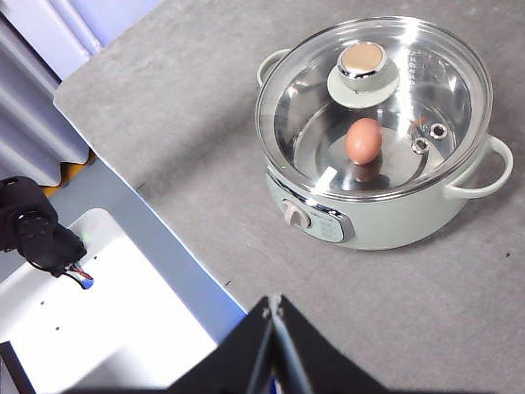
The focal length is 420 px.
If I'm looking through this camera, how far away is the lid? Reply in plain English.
About 0.41 m.

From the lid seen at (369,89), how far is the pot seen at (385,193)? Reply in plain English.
0.10 m

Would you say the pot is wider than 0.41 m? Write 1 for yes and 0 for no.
0

